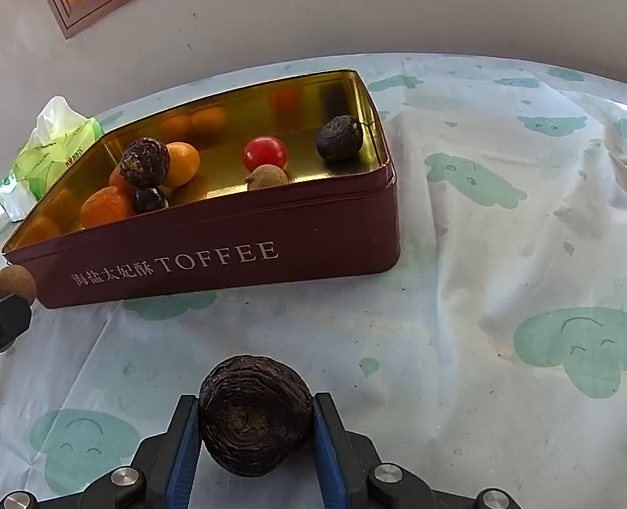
Identify the one closer to the camera: the spot at [286, 401] or the spot at [462, 310]. Answer: spot at [286, 401]
Identify the one closer to the camera: the spot at [187, 374] or the spot at [311, 106]. Answer: spot at [187, 374]
Identify the one closer to the camera: the spot at [322, 441] or the spot at [213, 360]. Answer: spot at [322, 441]
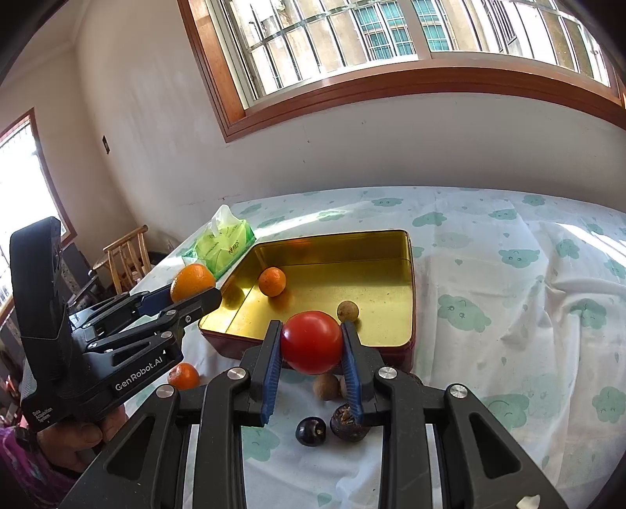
Identify the one closer to the camera: the spot at [183, 79] or the spot at [144, 342]. Answer: spot at [144, 342]
Identify the one closer to the camera: the spot at [320, 81] or the spot at [315, 325]. Answer: spot at [315, 325]
Identify the one closer to the camera: the spot at [200, 175] or the spot at [490, 289]. Answer: spot at [490, 289]
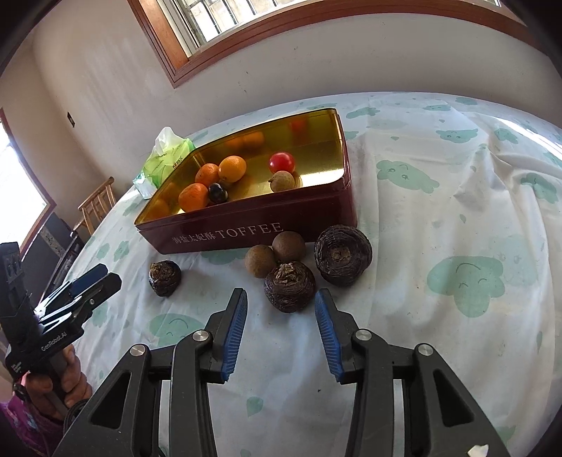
Identify the one closer to the camera: the spot at [275, 411] or the spot at [325, 57]. Answer: spot at [275, 411]
Identify the one closer to the camera: the spot at [226, 304] or the spot at [404, 290]. Answer: spot at [404, 290]
Identify the one closer to the camera: the spot at [390, 150] or the spot at [253, 409]. Answer: spot at [253, 409]
